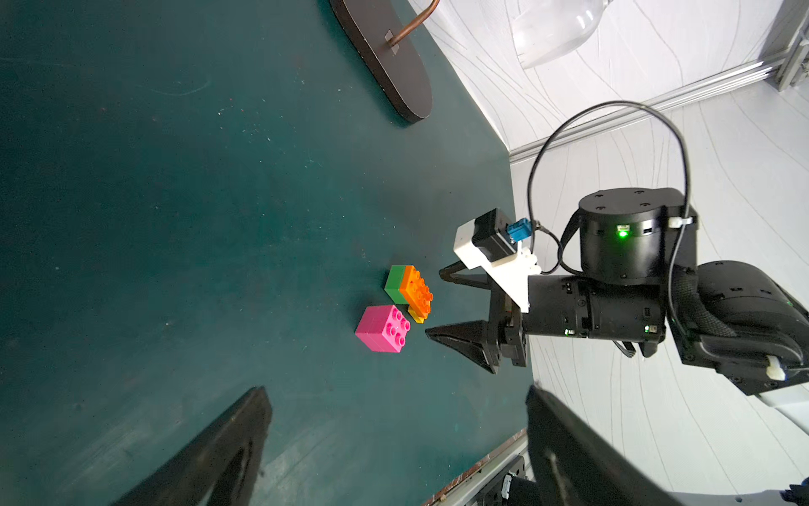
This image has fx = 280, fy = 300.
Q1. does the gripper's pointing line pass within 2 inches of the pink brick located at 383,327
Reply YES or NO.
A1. NO

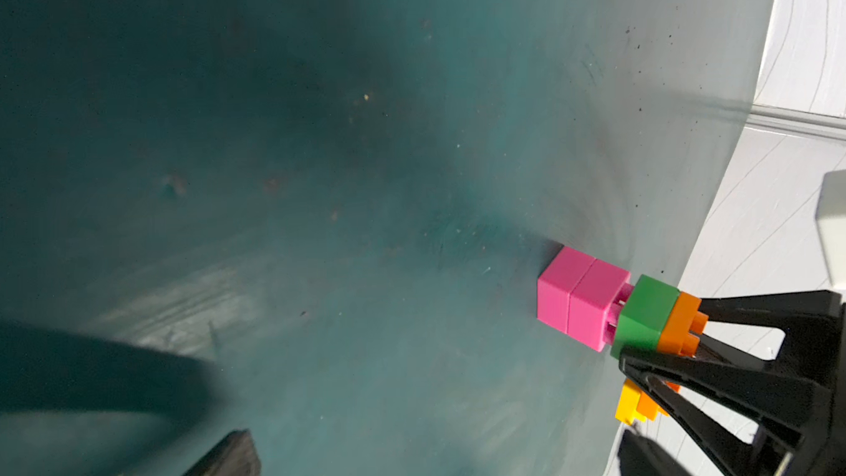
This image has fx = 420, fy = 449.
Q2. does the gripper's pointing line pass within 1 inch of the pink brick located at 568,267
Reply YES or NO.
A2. NO

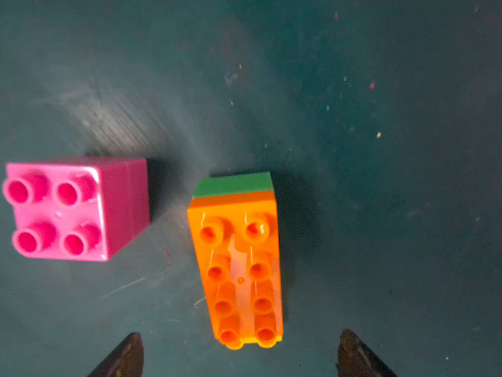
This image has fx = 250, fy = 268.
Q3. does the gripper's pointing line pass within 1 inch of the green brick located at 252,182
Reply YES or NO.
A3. NO

